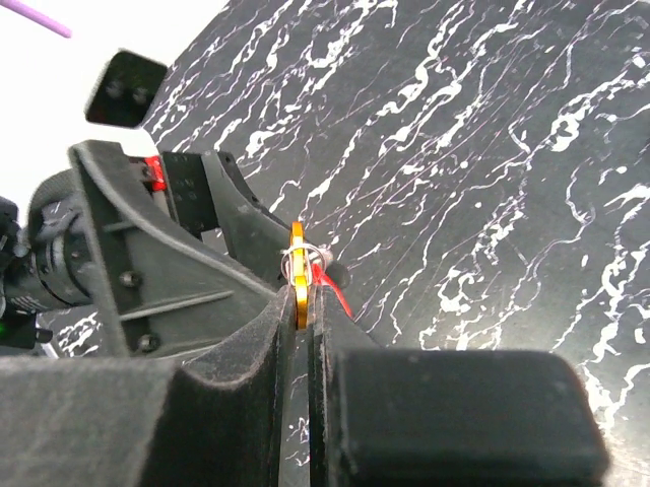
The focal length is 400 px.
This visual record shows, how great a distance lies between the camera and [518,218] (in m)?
0.37

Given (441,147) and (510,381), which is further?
(441,147)

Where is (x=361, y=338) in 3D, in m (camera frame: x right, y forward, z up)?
(0.008, 0.093, -0.021)

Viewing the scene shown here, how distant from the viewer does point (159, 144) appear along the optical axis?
0.58m

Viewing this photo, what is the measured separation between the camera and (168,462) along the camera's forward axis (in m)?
0.03

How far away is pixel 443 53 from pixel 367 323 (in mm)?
334

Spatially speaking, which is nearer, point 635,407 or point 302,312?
point 302,312

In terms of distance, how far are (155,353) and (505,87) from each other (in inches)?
16.83

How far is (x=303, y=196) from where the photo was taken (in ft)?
1.51

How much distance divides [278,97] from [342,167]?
15.8 cm

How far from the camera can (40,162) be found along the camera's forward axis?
60.2 cm

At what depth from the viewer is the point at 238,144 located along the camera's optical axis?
52.4 cm

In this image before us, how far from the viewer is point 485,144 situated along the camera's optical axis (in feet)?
1.34

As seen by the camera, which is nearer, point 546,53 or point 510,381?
point 510,381

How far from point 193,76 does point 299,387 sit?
0.49 metres

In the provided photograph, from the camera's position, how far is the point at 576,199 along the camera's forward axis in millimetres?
360

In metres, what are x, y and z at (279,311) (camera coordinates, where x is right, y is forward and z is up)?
(-0.014, 0.122, -0.020)

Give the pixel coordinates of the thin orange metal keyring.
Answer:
(297, 266)
